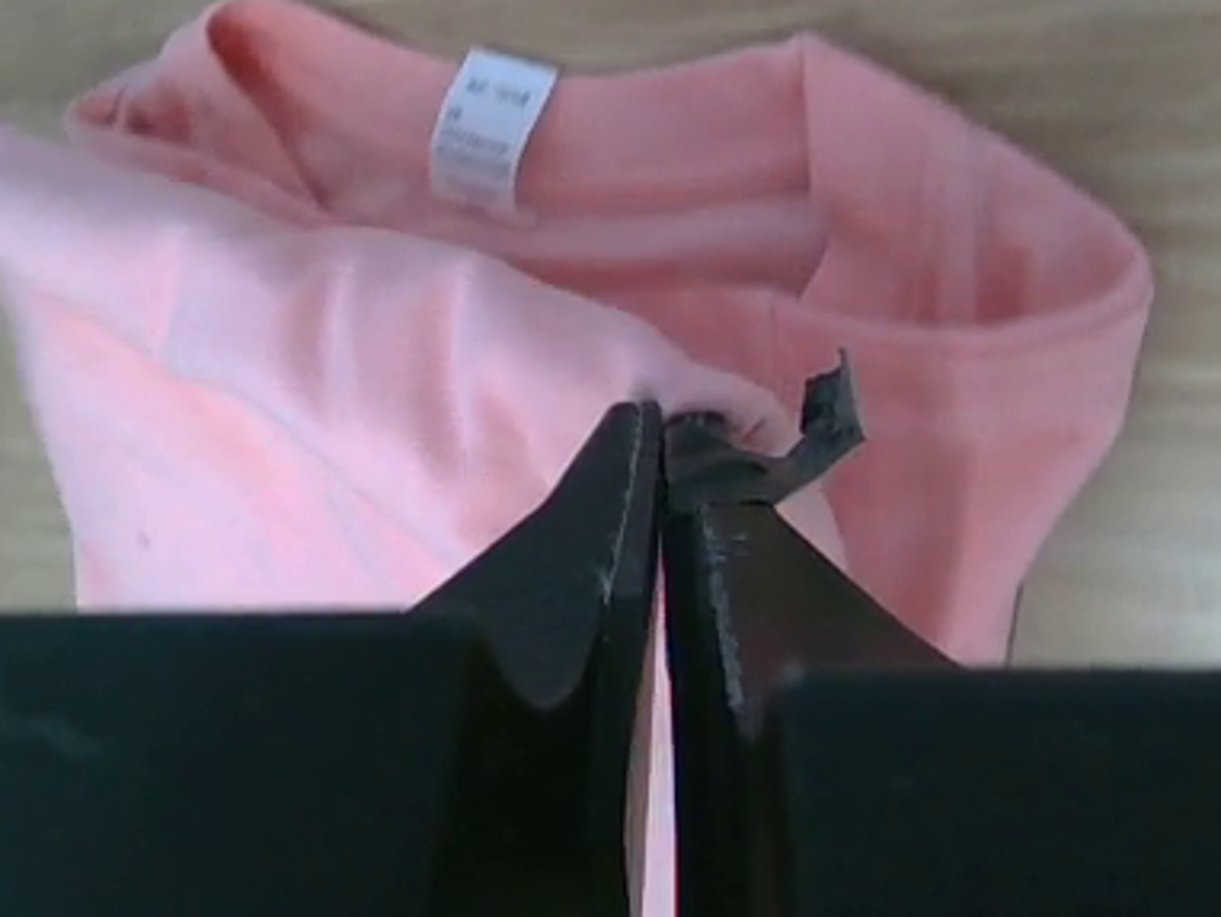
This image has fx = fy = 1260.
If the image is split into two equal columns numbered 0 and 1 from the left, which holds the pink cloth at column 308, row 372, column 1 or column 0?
Column 0
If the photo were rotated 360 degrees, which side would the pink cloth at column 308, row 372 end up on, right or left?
Left
